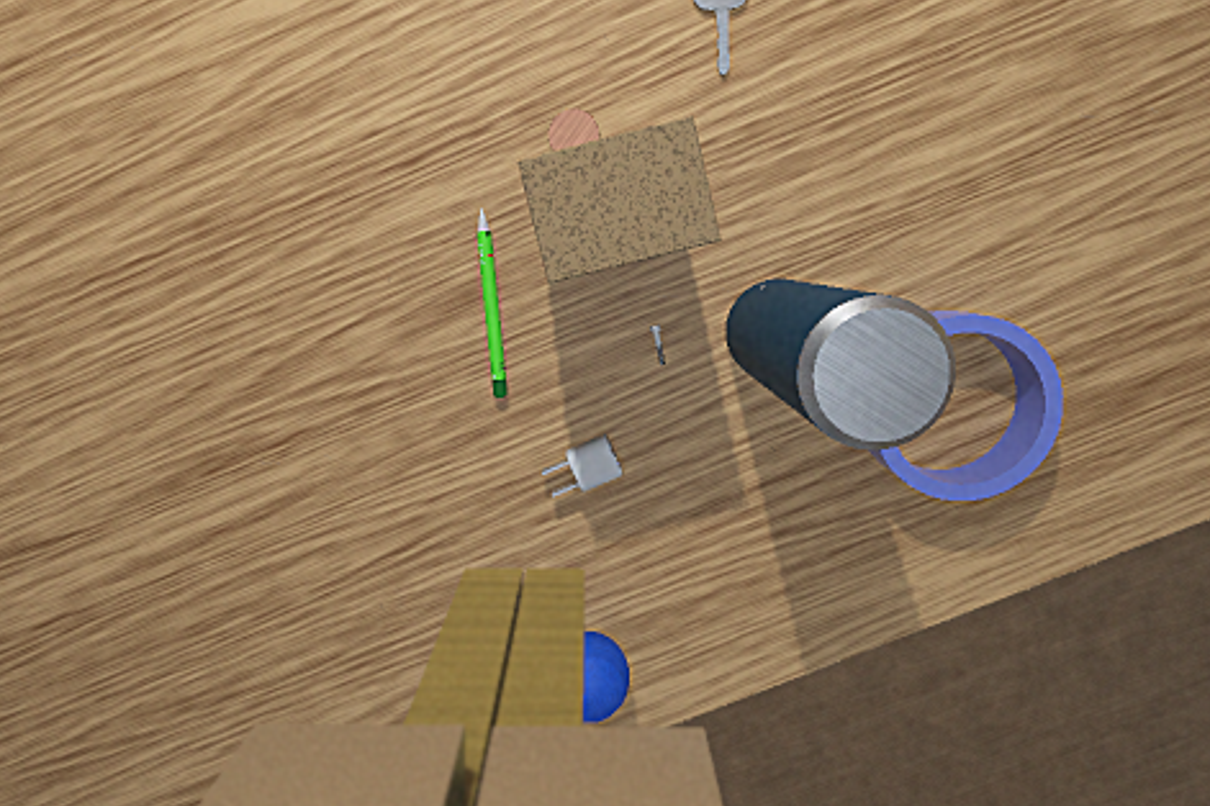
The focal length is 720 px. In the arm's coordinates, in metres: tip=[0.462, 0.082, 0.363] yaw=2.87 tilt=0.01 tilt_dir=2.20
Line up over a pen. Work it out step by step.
Pen: pixel (491, 309)
Where the gripper would land: (567, 350)
Offset right in the picture ≈ -0.037 m
Offset up in the picture ≈ 0.023 m
Picture right, in the arm's axes = (cos(yaw), sin(yaw)) = (cos(2.87), sin(2.87)) = (-0.963, 0.268)
Picture up, in the arm's axes = (-sin(yaw), cos(yaw)) = (-0.268, -0.963)
Move = offset right × picture right + offset up × picture up = -0.037 × (-0.963, 0.268) + 0.023 × (-0.268, -0.963) = (0.029, -0.032) m
Goal = tip + move = (0.462, 0.082) + (0.029, -0.032) = (0.491, 0.050) m
Length of the move = √(0.029² + (-0.032)²) = 0.043 m
Lined up to begin with (within 0.02 m)? 0.043 ≥ 0.02, so no
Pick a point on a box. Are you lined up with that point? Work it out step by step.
Box: pixel (620, 198)
Where the gripper would land: (567, 350)
Offset right in the picture ≈ 0.023 m
Offset up in the picture ≈ 0.072 m
Picture right, in the arm's axes = (cos(yaw), sin(yaw)) = (cos(2.87), sin(2.87)) = (-0.963, 0.268)
Picture up, in the arm's axes = (-sin(yaw), cos(yaw)) = (-0.268, -0.963)
Move = offset right × picture right + offset up × picture up = 0.023 × (-0.963, 0.268) + 0.072 × (-0.268, -0.963) = (-0.041, -0.063) m
Goal = tip + move = (0.462, 0.082) + (-0.041, -0.063) = (0.421, 0.019) m
Length of the move = √((-0.041)² + (-0.063)²) = 0.075 m
Lined up (within 0.02 m)? 0.075 ≥ 0.02, so no
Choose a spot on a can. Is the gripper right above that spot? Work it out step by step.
Can: pixel (846, 358)
Where the gripper would land: (567, 350)
Offset right in the picture ≈ 0.096 m
Offset up in the picture ≈ 0.017 m
Picture right, in the arm's axes = (cos(yaw), sin(yaw)) = (cos(2.87), sin(2.87)) = (-0.963, 0.268)
Picture up, in the arm's axes = (-sin(yaw), cos(yaw)) = (-0.268, -0.963)
Move = offset right × picture right + offset up × picture up = 0.096 × (-0.963, 0.268) + 0.017 × (-0.268, -0.963) = (-0.097, 0.009) m
Goal = tip + move = (0.462, 0.082) + (-0.097, 0.009) = (0.365, 0.091) m
Length of the move = √((-0.097)² + 0.009²) = 0.097 m
Lined up (within 0.02 m)? 0.097 ≥ 0.02, so no
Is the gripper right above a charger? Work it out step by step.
Charger: pixel (589, 465)
Where the gripper would land: (567, 350)
Offset right in the picture ≈ 0.011 m
Offset up in the picture ≈ -0.056 m
Picture right, in the arm's axes = (cos(yaw), sin(yaw)) = (cos(2.87), sin(2.87)) = (-0.963, 0.268)
Picture up, in the arm's axes = (-sin(yaw), cos(yaw)) = (-0.268, -0.963)
Move = offset right × picture right + offset up × picture up = 0.011 × (-0.963, 0.268) + (-0.056) × (-0.268, -0.963) = (0.004, 0.057) m
Goal = tip + move = (0.462, 0.082) + (0.004, 0.057) = (0.466, 0.139) m
Length of the move = √(0.004² + 0.057²) = 0.057 m
Lined up (within 0.02 m)? 0.057 ≥ 0.02, so no
